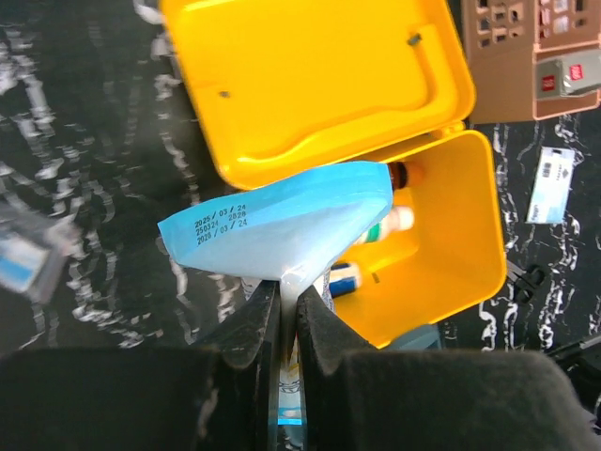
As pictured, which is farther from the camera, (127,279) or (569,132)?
(569,132)

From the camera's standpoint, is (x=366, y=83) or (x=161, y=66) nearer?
(x=366, y=83)

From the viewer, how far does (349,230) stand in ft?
0.394

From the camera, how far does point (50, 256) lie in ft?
1.121

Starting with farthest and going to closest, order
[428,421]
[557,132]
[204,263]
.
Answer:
[557,132] > [204,263] > [428,421]

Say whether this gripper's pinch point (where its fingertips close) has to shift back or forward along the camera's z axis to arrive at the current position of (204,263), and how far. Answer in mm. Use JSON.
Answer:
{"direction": "back", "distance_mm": 29}

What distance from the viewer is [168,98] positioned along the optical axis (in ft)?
1.120

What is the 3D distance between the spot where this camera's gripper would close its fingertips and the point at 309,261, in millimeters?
32

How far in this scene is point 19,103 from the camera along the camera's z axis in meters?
0.310

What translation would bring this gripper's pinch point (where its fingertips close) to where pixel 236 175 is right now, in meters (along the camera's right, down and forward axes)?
(-0.040, -0.057, 0.117)

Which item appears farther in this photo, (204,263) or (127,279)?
(127,279)

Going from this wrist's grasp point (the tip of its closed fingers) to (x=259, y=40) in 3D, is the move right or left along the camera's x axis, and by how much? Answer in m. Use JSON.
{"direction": "left", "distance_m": 0.025}

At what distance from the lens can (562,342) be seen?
568 millimetres

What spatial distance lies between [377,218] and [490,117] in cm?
36.0

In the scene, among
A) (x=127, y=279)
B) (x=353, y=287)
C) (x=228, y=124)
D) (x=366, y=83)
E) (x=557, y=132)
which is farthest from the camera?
(x=557, y=132)

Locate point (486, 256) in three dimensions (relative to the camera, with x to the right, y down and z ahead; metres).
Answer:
(0.181, 0.026, 0.343)

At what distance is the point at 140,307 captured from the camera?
1.235 feet

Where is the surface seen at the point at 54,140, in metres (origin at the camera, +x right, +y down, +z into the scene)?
(-0.212, -0.078, 0.323)

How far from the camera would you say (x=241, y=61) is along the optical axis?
282 millimetres

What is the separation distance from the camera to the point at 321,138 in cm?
28.2

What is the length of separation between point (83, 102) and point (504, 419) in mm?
379

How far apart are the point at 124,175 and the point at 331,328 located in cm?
31.8

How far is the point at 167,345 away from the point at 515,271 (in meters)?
0.461

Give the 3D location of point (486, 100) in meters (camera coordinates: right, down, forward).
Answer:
(0.213, -0.141, 0.403)

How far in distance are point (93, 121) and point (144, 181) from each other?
0.221 feet

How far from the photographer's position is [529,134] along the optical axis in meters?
0.465

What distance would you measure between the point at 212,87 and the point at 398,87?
155 millimetres
